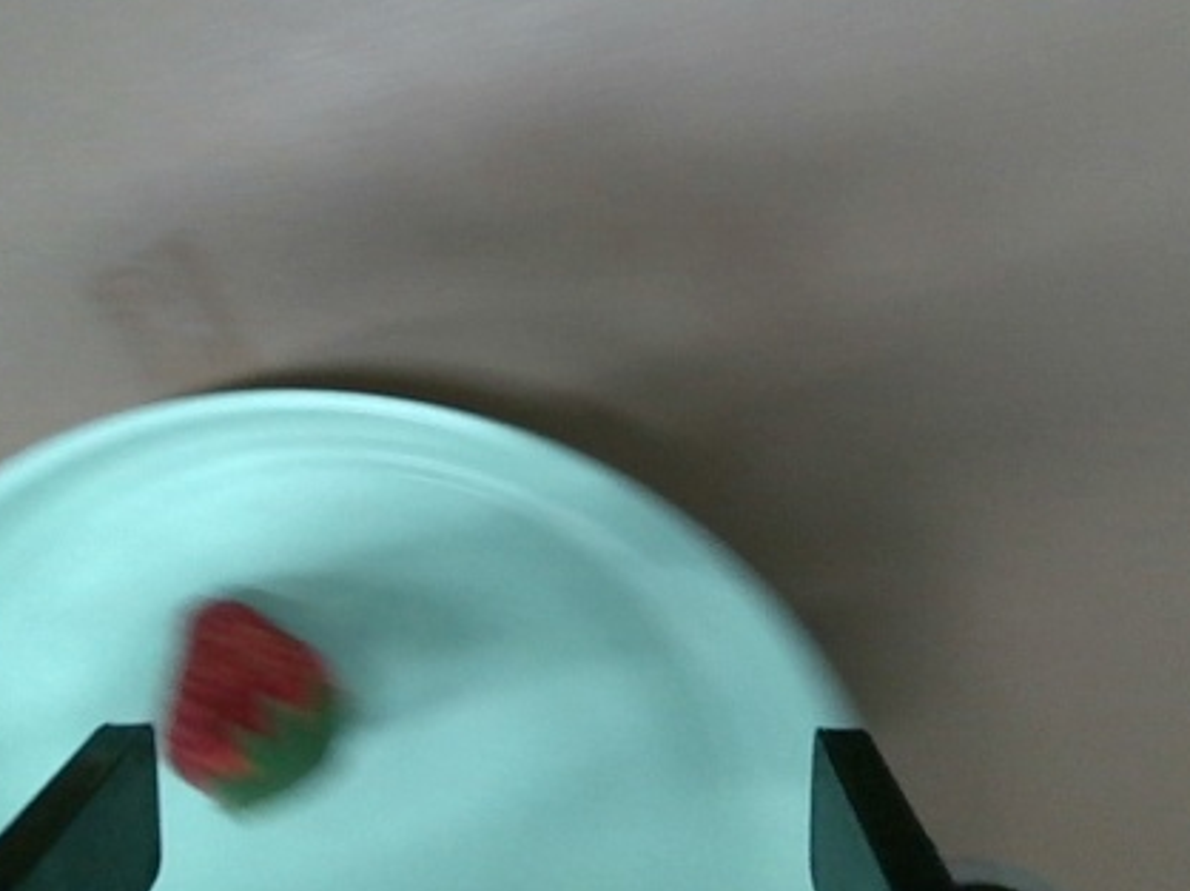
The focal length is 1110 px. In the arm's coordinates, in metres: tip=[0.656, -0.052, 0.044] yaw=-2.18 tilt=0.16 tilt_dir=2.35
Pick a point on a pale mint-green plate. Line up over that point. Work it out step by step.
Pale mint-green plate: at (579, 604)
Going straight down, the gripper lands at: (510, 601)
Error right in the image ≈ 0.013 m
Error up in the image ≈ -0.001 m
Image right, in the arm's axes = (cos(yaw), sin(yaw)) = (cos(-2.18), sin(-2.18)) = (-0.572, -0.820)
Image up, in the arm's axes = (-sin(yaw), cos(yaw)) = (0.820, -0.572)
Move = error right × image right + error up × image up = 0.013 × (-0.572, -0.820) + (-0.001) × (0.820, -0.572) = (-0.008, -0.010) m
Goal = tip + move = (0.656, -0.052) + (-0.008, -0.010) = (0.648, -0.062) m
Distance to move = √((-0.008)² + (-0.010)²) = 0.013 m
Lined up already (within 0.02 m)? 0.013 < 0.02, so yes
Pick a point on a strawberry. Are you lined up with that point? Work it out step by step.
Strawberry: at (251, 698)
Going straight down, the gripper lands at: (510, 601)
Error right in the image ≈ -0.044 m
Error up in the image ≈ -0.007 m
Image right, in the arm's axes = (cos(yaw), sin(yaw)) = (cos(-2.18), sin(-2.18)) = (-0.572, -0.820)
Image up, in the arm's axes = (-sin(yaw), cos(yaw)) = (0.820, -0.572)
Move = error right × image right + error up × image up = -0.044 × (-0.572, -0.820) + (-0.007) × (0.820, -0.572) = (0.019, 0.040) m
Goal = tip + move = (0.656, -0.052) + (0.019, 0.040) = (0.675, -0.012) m
Distance to move = √(0.019² + 0.040²) = 0.044 m
Lined up (within 0.02 m)? 0.044 ≥ 0.02, so no
